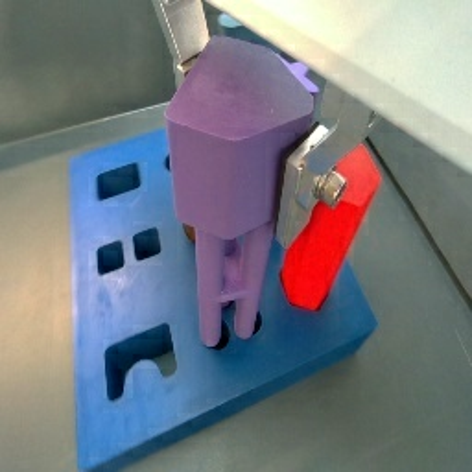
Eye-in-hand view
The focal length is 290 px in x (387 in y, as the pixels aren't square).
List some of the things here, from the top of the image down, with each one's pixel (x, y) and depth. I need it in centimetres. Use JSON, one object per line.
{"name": "purple plastic part", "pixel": [236, 113], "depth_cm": 11.4}
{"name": "red plastic block", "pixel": [310, 266], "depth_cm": 19.4}
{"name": "blue board with holes", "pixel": [146, 380], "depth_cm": 20.8}

